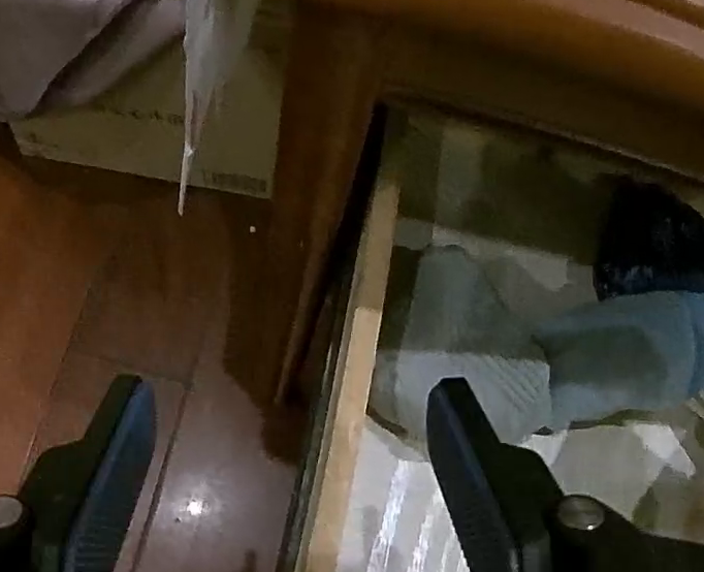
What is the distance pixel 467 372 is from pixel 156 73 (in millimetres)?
351

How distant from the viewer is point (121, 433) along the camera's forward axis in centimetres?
9.7

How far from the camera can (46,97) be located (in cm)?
44.8

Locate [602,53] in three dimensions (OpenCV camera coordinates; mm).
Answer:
(50, -44, 112)

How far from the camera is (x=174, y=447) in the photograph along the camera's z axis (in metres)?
0.505

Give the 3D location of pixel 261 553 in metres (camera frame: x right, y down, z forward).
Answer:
(-0.069, 0.220, 0.483)

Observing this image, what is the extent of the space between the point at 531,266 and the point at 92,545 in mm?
281

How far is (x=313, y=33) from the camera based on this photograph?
161 mm

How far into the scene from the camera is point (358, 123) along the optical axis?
0.198 m

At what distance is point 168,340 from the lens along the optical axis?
541 millimetres

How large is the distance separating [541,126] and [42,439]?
1.559 feet

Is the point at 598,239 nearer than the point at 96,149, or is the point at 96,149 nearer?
the point at 598,239

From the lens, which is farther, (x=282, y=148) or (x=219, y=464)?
(x=219, y=464)

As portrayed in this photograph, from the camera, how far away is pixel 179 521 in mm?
481

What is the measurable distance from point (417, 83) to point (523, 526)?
0.432 feet

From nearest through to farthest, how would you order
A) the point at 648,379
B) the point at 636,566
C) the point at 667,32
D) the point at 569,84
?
the point at 636,566 → the point at 667,32 → the point at 569,84 → the point at 648,379

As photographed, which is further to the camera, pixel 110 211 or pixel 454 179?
pixel 110 211

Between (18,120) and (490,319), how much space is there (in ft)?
1.624

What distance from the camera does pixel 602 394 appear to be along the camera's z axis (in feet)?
0.880

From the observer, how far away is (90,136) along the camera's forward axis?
54.3 centimetres

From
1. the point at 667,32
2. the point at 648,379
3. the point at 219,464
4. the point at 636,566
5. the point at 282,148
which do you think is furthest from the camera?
the point at 219,464

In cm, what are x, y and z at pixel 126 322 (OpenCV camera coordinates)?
(-20.0, 3.5, 54.0)

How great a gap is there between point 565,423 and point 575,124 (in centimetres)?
15.7
